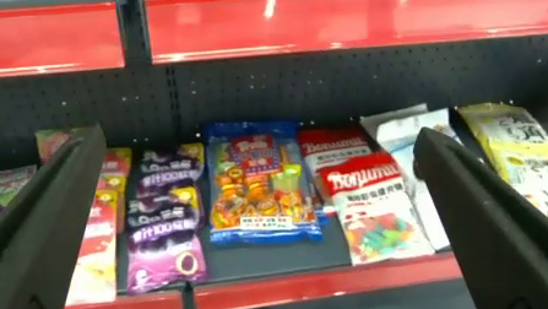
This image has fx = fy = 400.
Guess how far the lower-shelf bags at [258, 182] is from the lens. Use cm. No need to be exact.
62 cm
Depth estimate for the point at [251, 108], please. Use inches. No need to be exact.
28 in
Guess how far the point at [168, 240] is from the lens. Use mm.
555 mm
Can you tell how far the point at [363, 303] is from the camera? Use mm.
942 mm
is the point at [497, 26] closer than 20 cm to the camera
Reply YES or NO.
NO
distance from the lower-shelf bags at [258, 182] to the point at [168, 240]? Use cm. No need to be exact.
16 cm
